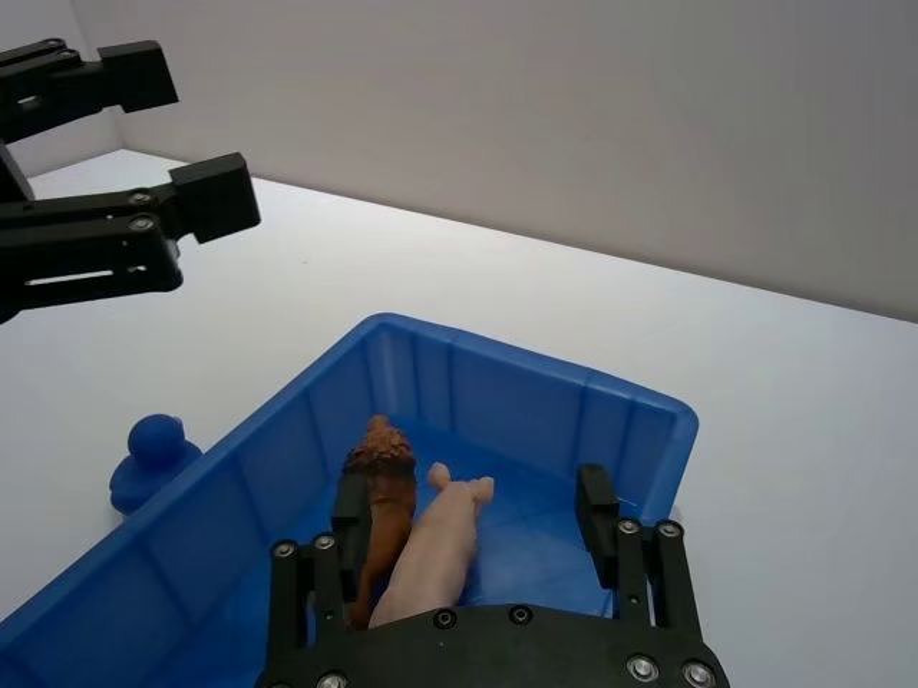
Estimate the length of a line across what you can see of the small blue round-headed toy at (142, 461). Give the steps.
True size ≈ 4.8 cm
Endpoints: (110, 490), (183, 426)
Size in pixels = √((183 − 110)² + (490 − 426)²) = 97 px
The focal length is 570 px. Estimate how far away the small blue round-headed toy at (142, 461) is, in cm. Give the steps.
Distance = focal length × true size / size in pixels = 570 × 4.8 / 97 = 28.2 cm
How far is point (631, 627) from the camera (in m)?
0.108
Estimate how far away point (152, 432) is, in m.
0.291
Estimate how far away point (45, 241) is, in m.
0.122
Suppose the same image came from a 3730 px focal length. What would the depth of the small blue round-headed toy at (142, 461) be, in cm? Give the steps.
Distance = focal length × true size / size in pixels = 3730 × 4.8 / 97 = 184.6 cm
